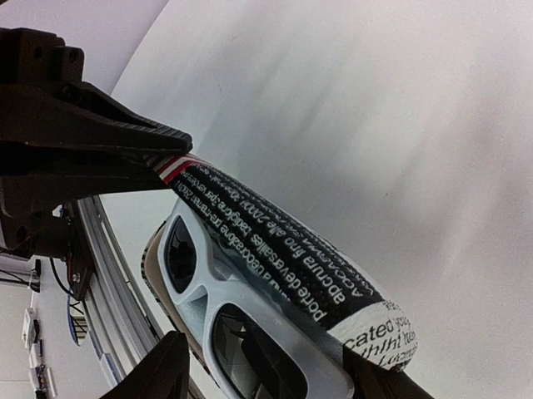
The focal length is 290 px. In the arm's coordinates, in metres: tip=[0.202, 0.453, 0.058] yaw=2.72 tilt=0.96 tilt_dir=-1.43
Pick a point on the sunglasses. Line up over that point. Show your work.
Sunglasses: at (250, 290)
Going straight down, the gripper lands at: (258, 345)
Error right in the picture ≈ 0.002 m
Error up in the picture ≈ 0.021 m
Picture right, in the arm's axes = (cos(yaw), sin(yaw)) = (cos(2.72), sin(2.72)) = (-0.912, 0.409)
Picture up, in the arm's axes = (-sin(yaw), cos(yaw)) = (-0.409, -0.912)
Move = error right × picture right + error up × picture up = 0.002 × (-0.912, 0.409) + 0.021 × (-0.409, -0.912) = (-0.010, -0.018) m
Target = tip + move = (0.202, 0.453) + (-0.010, -0.018) = (0.192, 0.435) m
Distance to move = √((-0.010)² + (-0.018)²) = 0.021 m
Lined up before moving (within 0.02 m)? 0.021 ≥ 0.02, so no
